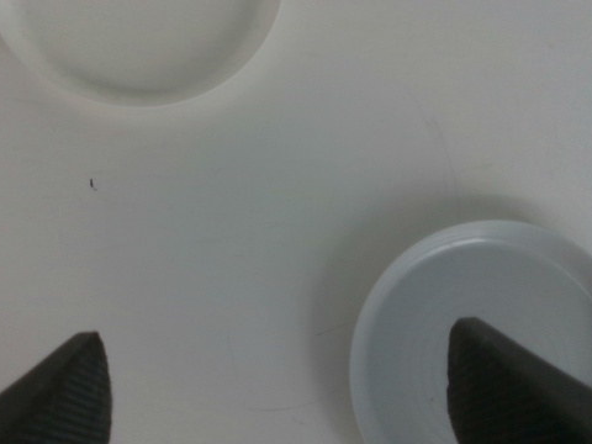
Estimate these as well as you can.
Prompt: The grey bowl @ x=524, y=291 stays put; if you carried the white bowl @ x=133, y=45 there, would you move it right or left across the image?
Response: Right

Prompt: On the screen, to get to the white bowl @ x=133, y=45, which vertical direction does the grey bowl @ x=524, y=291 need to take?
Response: Up

